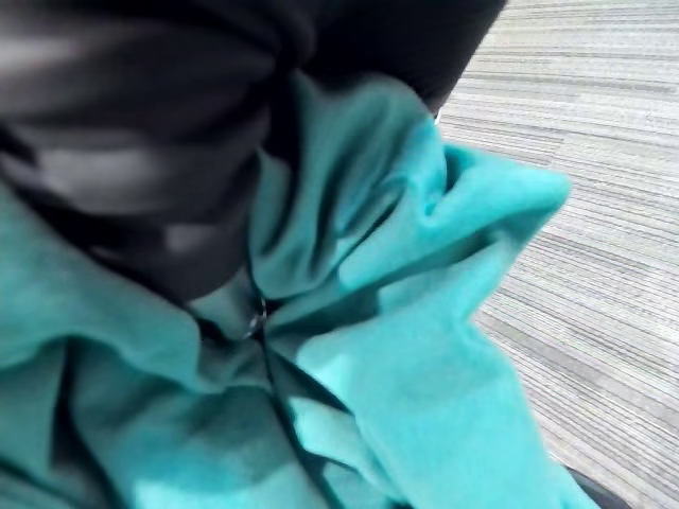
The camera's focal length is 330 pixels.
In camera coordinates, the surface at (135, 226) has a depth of 0.06 m.
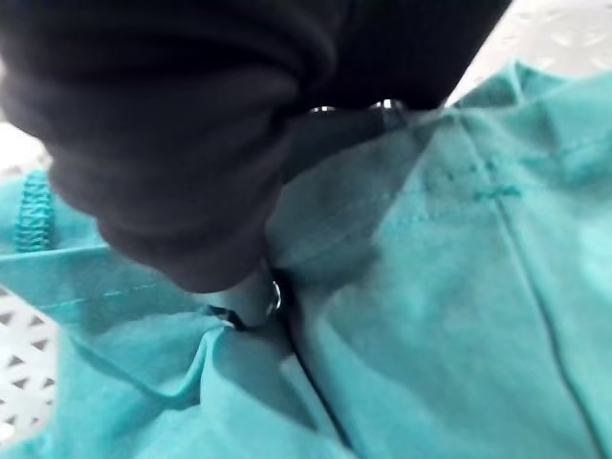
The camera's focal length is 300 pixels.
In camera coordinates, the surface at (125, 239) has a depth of 0.09 m.
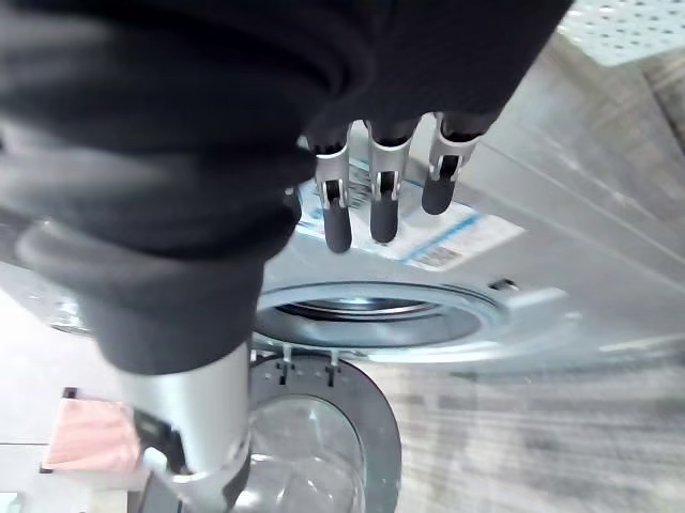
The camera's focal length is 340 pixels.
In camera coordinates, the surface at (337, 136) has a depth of 0.13 m.
